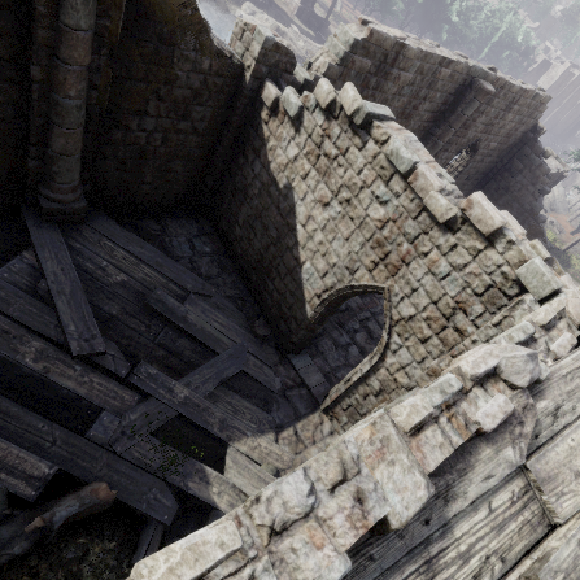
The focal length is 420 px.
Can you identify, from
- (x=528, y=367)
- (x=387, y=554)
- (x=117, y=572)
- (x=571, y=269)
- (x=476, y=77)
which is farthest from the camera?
(x=571, y=269)

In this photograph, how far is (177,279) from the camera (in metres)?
11.8

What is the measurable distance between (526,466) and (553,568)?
3.05 feet

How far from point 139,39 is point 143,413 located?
7844mm

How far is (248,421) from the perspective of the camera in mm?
10199

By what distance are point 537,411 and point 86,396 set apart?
8.02 meters

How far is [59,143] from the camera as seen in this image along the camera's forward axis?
9.43 metres

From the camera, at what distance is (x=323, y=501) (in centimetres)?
280

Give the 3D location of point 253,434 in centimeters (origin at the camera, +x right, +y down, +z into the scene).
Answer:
(-88, 356, 999)

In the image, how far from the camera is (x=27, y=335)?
8599 mm

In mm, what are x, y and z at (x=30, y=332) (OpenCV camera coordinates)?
(-5269, 909, 8657)

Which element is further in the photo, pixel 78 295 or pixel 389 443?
pixel 78 295

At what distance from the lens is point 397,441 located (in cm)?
336

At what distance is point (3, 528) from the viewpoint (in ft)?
20.9

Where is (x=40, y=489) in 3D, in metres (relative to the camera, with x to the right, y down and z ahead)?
(-4.15, 3.36, 6.89)

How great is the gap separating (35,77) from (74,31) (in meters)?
1.23

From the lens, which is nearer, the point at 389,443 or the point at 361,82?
the point at 389,443

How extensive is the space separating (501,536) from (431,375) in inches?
183

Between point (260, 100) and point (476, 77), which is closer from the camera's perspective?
point (260, 100)

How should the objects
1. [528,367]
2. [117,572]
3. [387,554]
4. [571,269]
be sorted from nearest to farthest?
[387,554], [528,367], [117,572], [571,269]

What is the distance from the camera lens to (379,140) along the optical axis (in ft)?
28.8

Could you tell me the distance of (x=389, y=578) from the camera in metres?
3.20

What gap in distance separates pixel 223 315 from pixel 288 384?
2.70m
